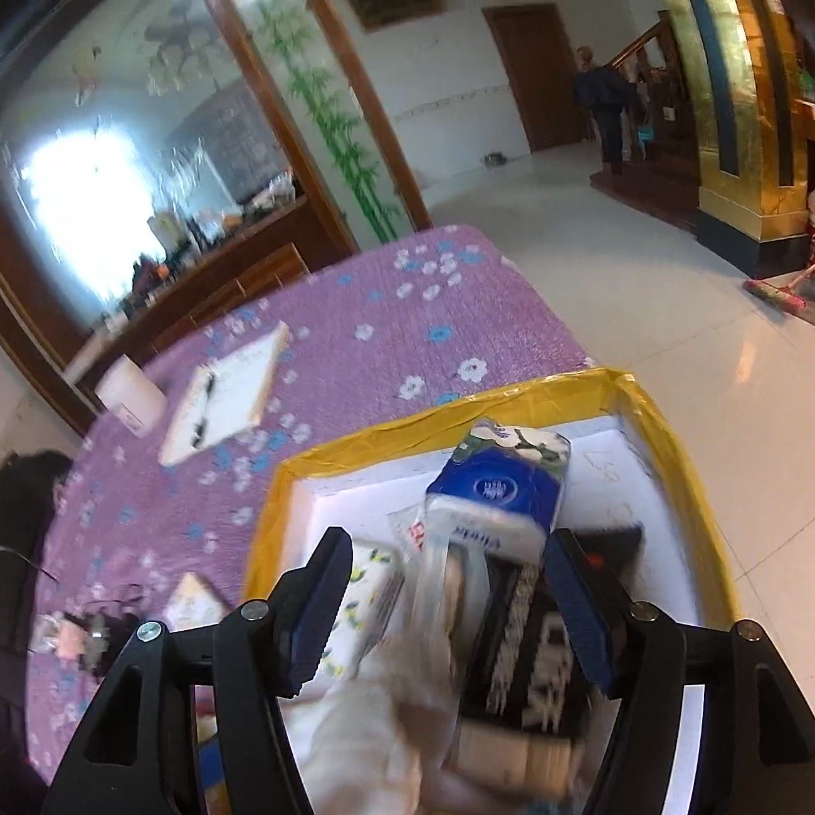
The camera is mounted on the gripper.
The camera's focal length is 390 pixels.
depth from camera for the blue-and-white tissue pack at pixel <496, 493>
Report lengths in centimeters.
15.7 centimeters

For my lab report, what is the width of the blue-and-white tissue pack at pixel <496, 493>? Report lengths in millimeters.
54 millimeters

